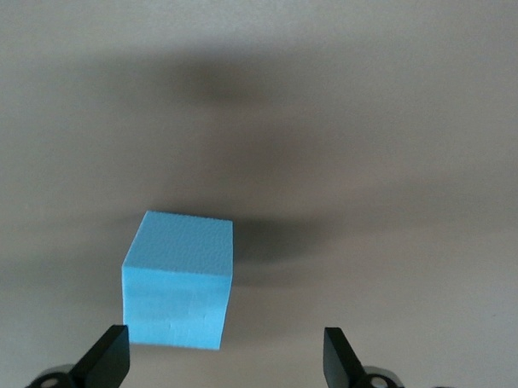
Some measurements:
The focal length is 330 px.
Operator: How far must the end effector move forward until its tips are level with the sky-blue block? (Unit: cm) Answer in JSON.
Robot: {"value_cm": 3.1}
Operator: How far should you strafe to line up with the sky-blue block? (Unit: cm) Answer in JSON. Positive means right.
Robot: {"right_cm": -3.0}
Operator: To center the gripper's aim on the sky-blue block, which vertical direction in the camera picture? Answer in JSON.
Robot: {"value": "up"}
